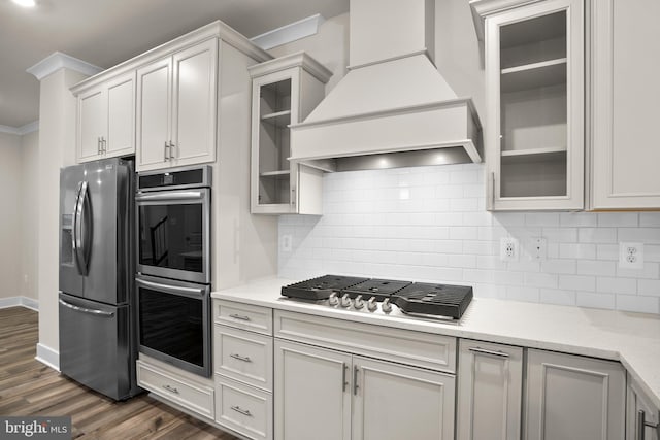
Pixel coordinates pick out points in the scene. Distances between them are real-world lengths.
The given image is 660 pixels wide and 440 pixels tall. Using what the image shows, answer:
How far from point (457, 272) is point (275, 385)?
1263 mm

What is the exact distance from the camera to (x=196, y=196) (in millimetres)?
2363

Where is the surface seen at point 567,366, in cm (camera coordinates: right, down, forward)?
(89, 55, 134)

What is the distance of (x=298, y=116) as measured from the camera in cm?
239

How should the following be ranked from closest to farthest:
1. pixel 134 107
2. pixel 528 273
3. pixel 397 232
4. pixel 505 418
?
pixel 505 418, pixel 528 273, pixel 397 232, pixel 134 107

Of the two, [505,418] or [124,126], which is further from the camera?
[124,126]

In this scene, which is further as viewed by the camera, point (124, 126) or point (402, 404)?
point (124, 126)

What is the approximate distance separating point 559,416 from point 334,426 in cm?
103

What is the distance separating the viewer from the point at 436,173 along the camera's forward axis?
7.34ft

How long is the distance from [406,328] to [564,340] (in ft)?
1.97

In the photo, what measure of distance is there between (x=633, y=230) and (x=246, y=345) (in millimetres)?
2165

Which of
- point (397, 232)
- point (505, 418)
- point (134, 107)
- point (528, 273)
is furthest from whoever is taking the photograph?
point (134, 107)

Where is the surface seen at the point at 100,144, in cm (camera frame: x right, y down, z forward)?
(-197, -64, 307)

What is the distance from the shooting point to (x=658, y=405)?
95 cm

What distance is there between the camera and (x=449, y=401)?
5.05ft

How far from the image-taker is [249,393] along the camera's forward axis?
217 centimetres

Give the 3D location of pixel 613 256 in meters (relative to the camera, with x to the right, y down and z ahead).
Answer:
(1.43, 0.18, 1.82)

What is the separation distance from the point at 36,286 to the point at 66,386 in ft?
11.5

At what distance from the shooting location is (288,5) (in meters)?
2.50

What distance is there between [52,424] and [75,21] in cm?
291

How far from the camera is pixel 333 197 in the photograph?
104 inches

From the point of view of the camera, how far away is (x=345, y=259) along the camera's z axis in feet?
8.50

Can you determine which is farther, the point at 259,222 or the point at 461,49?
the point at 259,222
